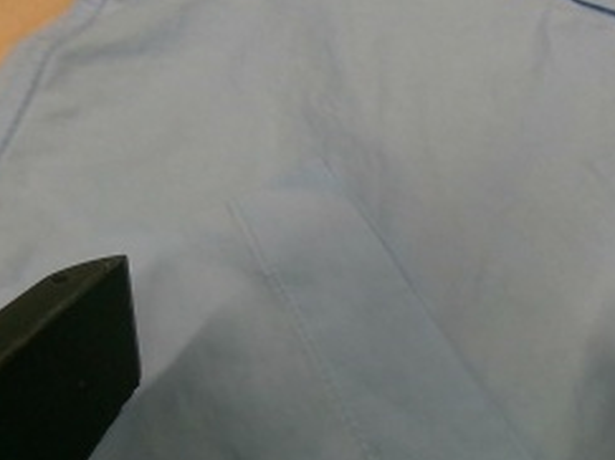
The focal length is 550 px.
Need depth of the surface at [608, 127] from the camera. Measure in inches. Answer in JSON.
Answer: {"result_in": 4.4}
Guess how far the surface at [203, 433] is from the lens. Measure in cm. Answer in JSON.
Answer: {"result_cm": 8.8}
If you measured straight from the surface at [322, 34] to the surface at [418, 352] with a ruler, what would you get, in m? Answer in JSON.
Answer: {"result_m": 0.091}
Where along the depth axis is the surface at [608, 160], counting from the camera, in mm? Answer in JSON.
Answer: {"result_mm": 106}
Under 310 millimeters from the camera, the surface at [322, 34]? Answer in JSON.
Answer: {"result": true}
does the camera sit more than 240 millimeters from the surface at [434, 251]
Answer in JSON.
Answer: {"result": false}
